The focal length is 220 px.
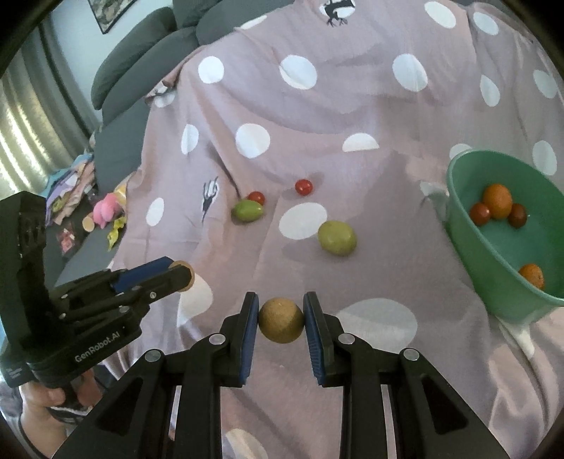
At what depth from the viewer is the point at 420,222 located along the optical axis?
0.188m

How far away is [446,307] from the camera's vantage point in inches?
4.85

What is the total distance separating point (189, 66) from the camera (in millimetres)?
338

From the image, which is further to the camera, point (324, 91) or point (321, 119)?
point (321, 119)

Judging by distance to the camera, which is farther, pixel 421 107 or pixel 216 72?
pixel 216 72

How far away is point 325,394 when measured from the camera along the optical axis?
0.451 ft

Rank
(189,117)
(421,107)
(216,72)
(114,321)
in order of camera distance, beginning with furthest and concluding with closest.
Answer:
1. (189,117)
2. (216,72)
3. (421,107)
4. (114,321)

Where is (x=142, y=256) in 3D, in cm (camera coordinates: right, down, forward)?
(-28.7, 3.0, 38.3)

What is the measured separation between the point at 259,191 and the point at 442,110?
378 millimetres

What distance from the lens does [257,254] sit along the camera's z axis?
282 mm

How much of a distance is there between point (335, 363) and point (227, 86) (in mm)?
462

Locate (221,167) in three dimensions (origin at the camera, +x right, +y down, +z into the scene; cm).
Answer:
(-10.7, -13.3, 36.1)

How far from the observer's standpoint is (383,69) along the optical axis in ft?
0.813

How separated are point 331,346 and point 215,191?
31.5 centimetres

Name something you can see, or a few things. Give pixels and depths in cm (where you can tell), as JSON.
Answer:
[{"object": "brown round fruit", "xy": [280, 319], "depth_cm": 10.6}, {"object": "pink plush", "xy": [105, 212], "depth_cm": 56.2}, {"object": "green bowl", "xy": [468, 240], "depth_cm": 12.0}, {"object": "grey sofa", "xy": [140, 46]}]

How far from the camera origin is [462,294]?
0.118 meters

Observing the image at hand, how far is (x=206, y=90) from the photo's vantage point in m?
0.349

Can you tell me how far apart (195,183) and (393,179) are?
35.1cm
